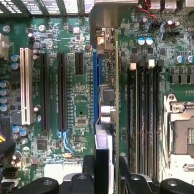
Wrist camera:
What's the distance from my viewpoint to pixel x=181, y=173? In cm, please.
25.4
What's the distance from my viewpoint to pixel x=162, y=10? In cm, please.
23.5
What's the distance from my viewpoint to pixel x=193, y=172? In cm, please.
25.5
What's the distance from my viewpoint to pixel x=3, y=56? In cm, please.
23.2
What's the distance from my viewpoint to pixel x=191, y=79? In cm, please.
24.4
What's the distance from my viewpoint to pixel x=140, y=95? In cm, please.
24.4
